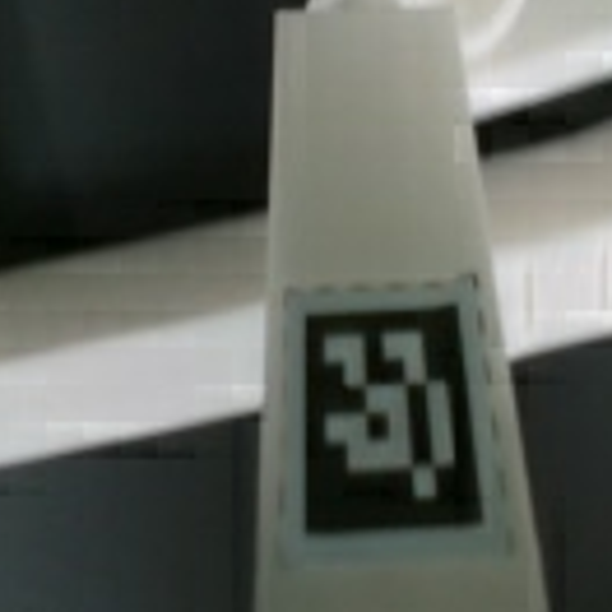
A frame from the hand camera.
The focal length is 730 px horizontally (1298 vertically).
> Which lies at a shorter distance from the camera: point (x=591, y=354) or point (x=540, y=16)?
point (x=540, y=16)
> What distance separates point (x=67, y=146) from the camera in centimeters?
22.4
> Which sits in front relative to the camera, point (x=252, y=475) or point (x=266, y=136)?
point (x=266, y=136)
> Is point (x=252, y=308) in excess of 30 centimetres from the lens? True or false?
False
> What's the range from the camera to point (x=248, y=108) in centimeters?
21.7
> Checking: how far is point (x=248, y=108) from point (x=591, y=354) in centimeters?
12.1
